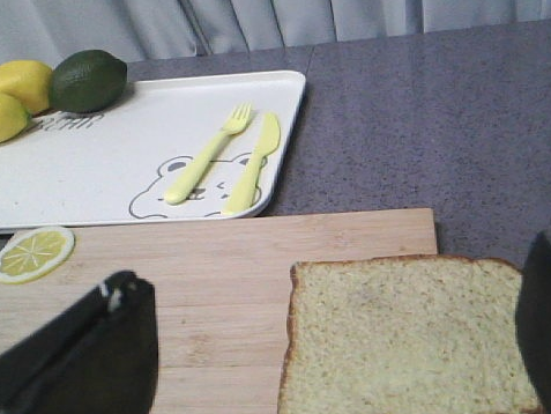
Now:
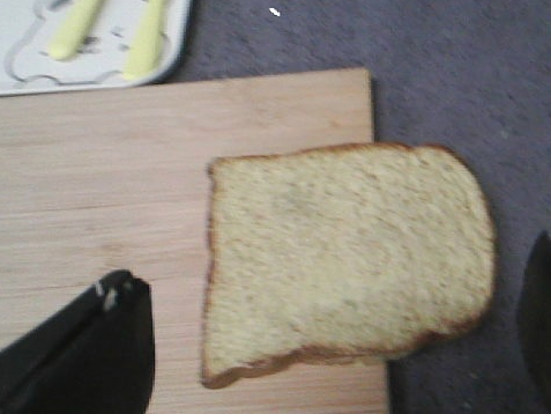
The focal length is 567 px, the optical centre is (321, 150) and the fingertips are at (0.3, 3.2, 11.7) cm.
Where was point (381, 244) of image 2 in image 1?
[449, 335]
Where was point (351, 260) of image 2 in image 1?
[421, 347]
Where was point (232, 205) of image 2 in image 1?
[311, 298]
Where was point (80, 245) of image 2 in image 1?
[172, 335]
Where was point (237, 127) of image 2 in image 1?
[316, 249]
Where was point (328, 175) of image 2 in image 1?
[398, 278]
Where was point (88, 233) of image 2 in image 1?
[180, 325]
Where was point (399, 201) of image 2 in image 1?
[464, 302]
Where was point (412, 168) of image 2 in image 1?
[476, 276]
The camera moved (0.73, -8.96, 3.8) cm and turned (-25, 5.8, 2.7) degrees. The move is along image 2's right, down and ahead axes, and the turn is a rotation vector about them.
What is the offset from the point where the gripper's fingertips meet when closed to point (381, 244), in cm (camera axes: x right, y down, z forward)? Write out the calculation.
Match in image 1: (449, 335)
Lens distortion: small
Corrected for the turn = (449, 335) rotated by (25, -5.8, -2.7) degrees = (387, 76)
Shift in y = 76 - 244 = -168 px
Pixels from centre = 76 - 150 = -74 px
Depth = (focal length * move down - pixels from centre * move ahead) / shift = (567 * (-8.96) - (-74) * 3.8) / (-168) = (-5080.32 - (-281.2)) / (-168) = -4799.12 / (-168) = 28.6 cm
Right of the camera = (x - centre x) * depth / focal length = (381 - 321) * 28.6 / 567 = 3.0 cm
Down from the camera = (y - centre y) * depth / focal length = (244 - 150) * 28.6 / 567 = 4.7 cm
Offset = (right, down, depth) - fingertips = (3.0, 4.7, 28.6) - (0.3, 3.2, 11.7) = (2.7, 1.5, 16.9) cm
Would the fingertips close on that exact spot? no
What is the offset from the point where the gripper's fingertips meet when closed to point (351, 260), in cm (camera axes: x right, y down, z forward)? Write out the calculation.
Match in image 1: (421, 347)
Lens distortion: small
Corrected for the turn = (421, 347) rotated by (25, -5.8, -2.7) degrees = (361, 88)
Shift in y = 88 - 260 = -172 px
Pixels from centre = 88 - 150 = -62 px
Depth = (focal length * move down - pixels from centre * move ahead) / shift = (567 * (-8.96) - (-62) * 3.8) / (-172) = (-5080.32 - (-235.6)) / (-172) = -4844.72 / (-172) = 28.2 cm
Right of the camera = (x - centre x) * depth / focal length = (351 - 321) * 28.2 / 567 = 1.5 cm
Down from the camera = (y - centre y) * depth / focal length = (260 - 150) * 28.2 / 567 = 5.5 cm
Offset = (right, down, depth) - fingertips = (1.5, 5.5, 28.2) - (0.3, 3.2, 11.7) = (1.2, 2.3, 16.5) cm
Would the fingertips close on that exact spot? no
